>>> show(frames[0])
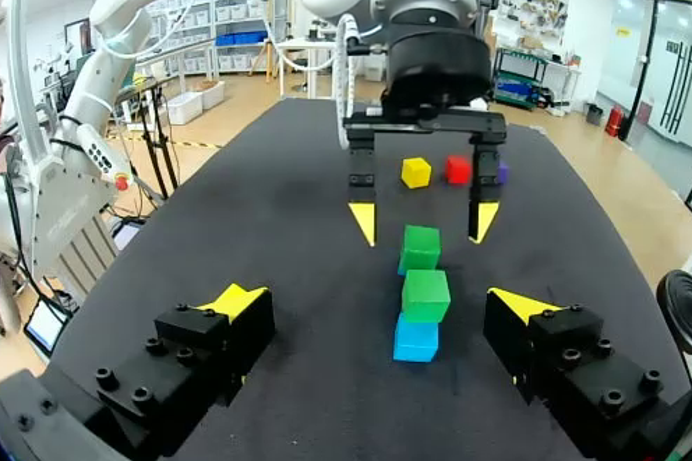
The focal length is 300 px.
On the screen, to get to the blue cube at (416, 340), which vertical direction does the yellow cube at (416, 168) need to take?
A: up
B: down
B: down
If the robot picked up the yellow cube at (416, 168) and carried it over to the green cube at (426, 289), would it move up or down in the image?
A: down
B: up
A: down
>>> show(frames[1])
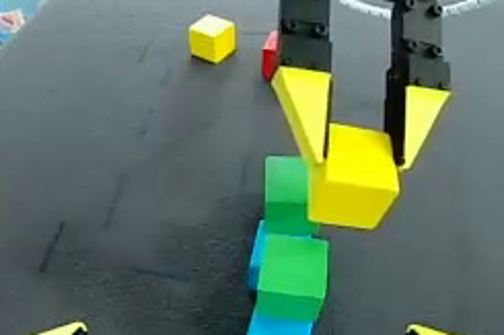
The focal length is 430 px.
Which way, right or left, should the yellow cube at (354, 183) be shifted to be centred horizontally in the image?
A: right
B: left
B: left
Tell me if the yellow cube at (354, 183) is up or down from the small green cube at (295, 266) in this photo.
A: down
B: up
B: up
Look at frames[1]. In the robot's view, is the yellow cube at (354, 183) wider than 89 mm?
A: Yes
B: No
B: No
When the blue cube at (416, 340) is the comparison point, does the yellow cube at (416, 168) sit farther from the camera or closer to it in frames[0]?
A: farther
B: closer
A: farther
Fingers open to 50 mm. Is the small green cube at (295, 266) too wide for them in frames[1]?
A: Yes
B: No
B: No
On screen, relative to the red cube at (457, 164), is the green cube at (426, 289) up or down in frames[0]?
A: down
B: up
A: down
